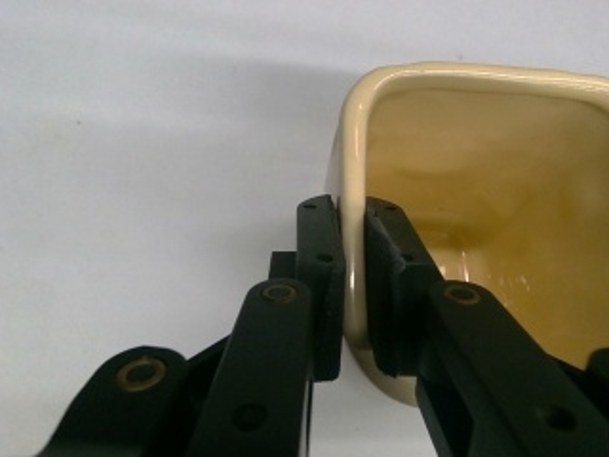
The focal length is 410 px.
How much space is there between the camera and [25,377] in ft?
0.586

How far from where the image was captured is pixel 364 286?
0.095 metres

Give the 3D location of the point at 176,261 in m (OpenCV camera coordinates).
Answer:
(-0.059, 0.015, 0.192)

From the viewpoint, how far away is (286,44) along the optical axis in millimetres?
209

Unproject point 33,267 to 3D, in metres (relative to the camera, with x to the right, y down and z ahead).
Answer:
(-0.118, 0.017, 0.183)

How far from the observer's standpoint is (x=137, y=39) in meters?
0.199

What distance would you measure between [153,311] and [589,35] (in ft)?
0.924

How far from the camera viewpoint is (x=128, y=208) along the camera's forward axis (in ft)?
0.627

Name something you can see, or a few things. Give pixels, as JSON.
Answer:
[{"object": "cup", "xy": [524, 191]}]

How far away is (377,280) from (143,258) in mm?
134

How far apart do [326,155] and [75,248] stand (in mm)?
123

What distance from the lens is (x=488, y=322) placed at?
0.217 feet

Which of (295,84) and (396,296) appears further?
(295,84)

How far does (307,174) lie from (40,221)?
0.122 metres

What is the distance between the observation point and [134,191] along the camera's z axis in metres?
0.192

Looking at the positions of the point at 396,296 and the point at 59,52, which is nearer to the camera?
the point at 396,296

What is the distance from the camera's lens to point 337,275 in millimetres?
82
